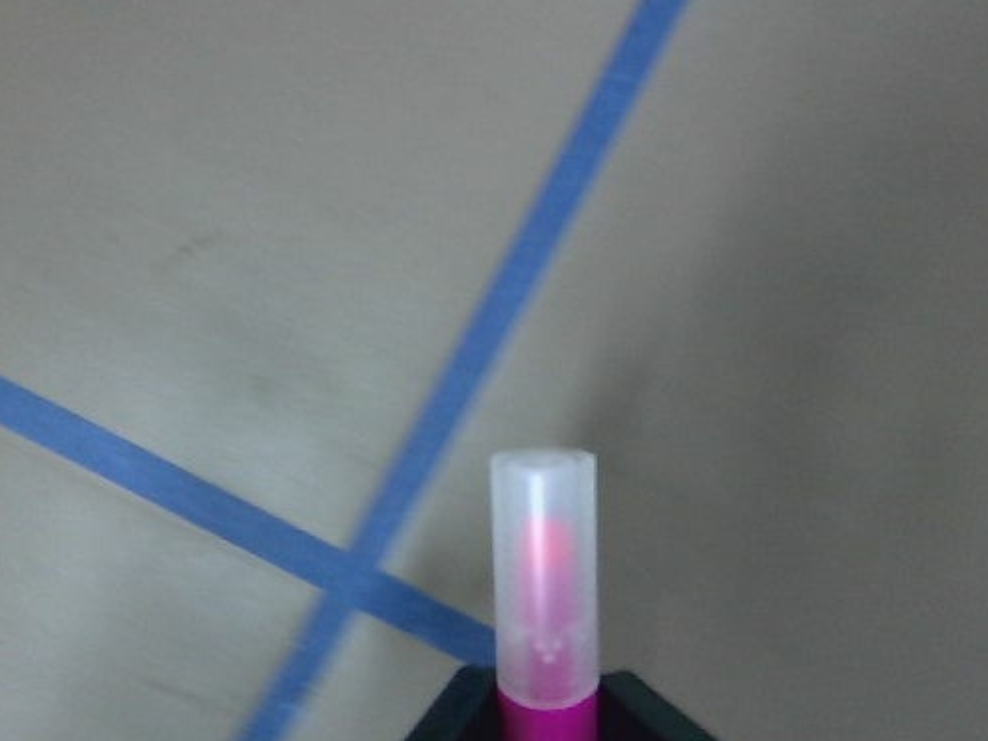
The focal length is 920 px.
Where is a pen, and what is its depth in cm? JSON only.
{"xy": [542, 487], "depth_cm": 13.8}
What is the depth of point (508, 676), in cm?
13.8
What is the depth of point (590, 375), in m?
0.213
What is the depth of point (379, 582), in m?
0.214
